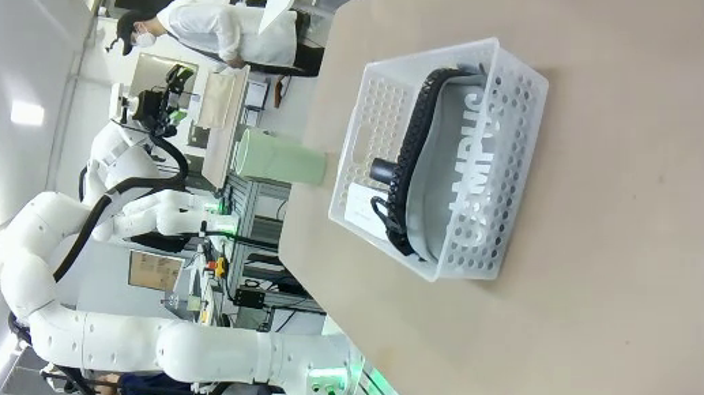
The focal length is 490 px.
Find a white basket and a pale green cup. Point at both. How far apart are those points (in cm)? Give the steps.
White basket: at (515, 108), depth ≈ 39.1 cm
Pale green cup: at (283, 155), depth ≈ 90.8 cm
Offset across the image ≈ 25.8 cm
Depth offset = 90.8 - 39.1 = 51.7 cm
Straight-line distance = √(offset across the image² + depth offset²) = √(25.8² + 51.7²) = 57.8 cm
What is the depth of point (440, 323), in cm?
51.6
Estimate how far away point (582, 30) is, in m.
0.363
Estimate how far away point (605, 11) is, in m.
0.337
